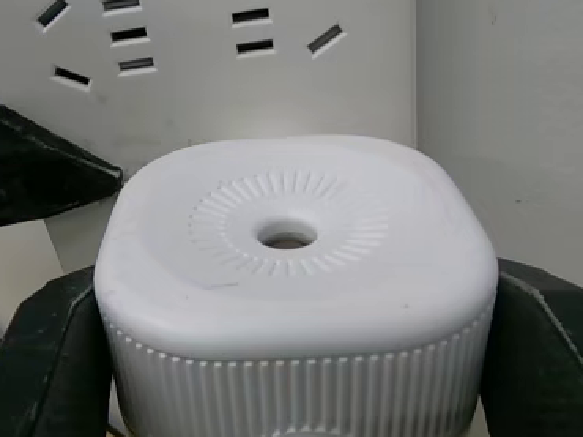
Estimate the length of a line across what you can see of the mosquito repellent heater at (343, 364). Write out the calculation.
Actual span ≈ 4.8 cm
Edges: (114, 364), (482, 364)
Span in the image = 482 - 114 = 368 px
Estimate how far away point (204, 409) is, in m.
0.074
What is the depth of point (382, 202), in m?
0.095
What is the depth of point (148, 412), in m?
0.079
